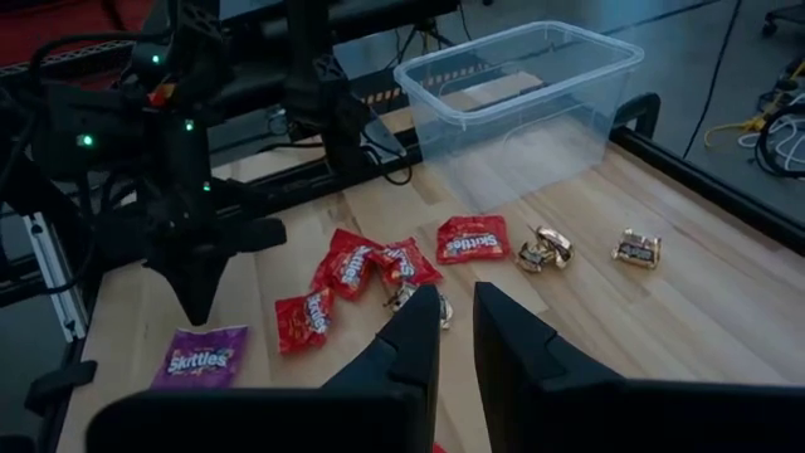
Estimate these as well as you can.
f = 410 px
Q1. To guard the red packet at pixel (473, 238) against a sideways collision with the purple packet at pixel (203, 357), on which side of the red packet at pixel (473, 238) should a bumper go, left or right?
A1. left

Q2. If this photo were cut into a left photo and a right photo, which one, left or right, would the purple packet at pixel (203, 357) mostly be missing from?
A2. right

